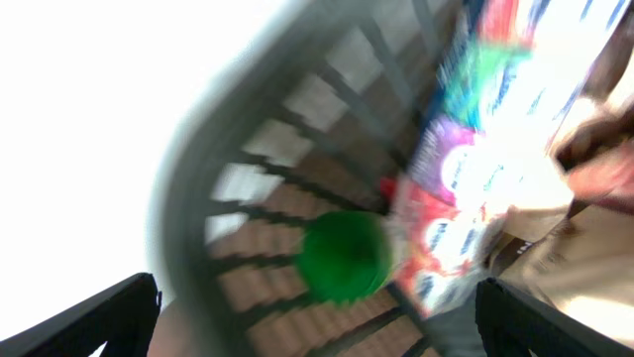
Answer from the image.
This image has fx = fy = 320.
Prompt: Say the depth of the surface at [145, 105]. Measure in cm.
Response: 27.3 cm or so.

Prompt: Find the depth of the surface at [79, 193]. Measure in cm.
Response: Estimated at 29.4 cm.

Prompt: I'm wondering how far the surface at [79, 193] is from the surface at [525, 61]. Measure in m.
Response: Close to 0.379 m.

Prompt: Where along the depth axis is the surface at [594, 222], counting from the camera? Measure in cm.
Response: About 21.2 cm.

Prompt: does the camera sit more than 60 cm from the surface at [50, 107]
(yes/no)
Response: no

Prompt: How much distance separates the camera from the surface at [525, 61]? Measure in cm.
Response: Looks like 21.2 cm.

